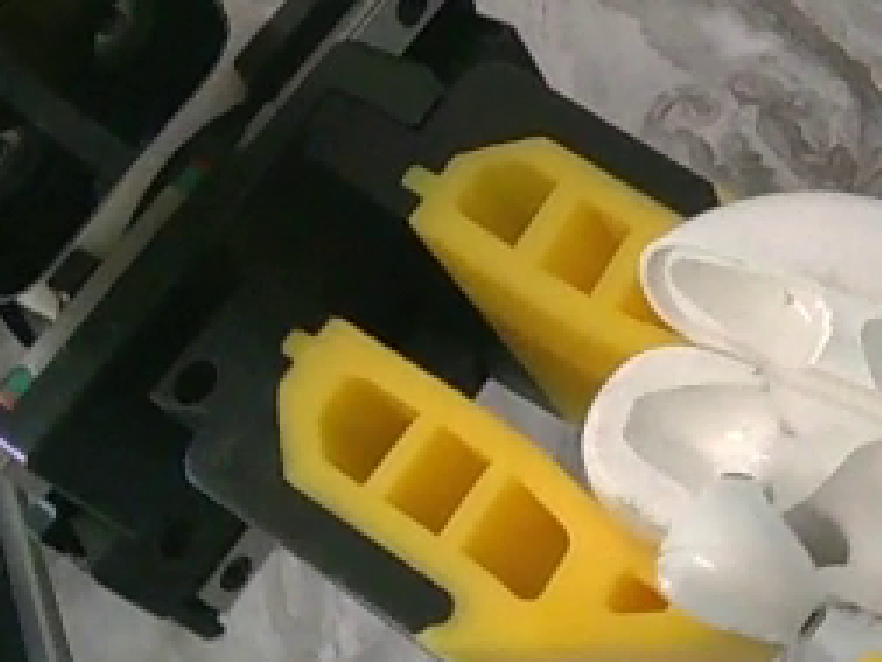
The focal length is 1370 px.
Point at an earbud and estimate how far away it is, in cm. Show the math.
Pixel: (740, 569)
Edges: (686, 508), (790, 640)
Span in the image = sqrt((790 - 686)^2 + (640 - 508)^2) = 168 px
True span: about 1.7 cm
Distance = focal length * true span / span in the image = 1370 * 1.7 / 168 = 13.9 cm
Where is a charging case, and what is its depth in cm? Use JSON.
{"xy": [862, 366], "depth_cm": 14.2}
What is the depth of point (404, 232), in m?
0.187
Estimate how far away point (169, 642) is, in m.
0.436
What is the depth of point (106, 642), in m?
0.448
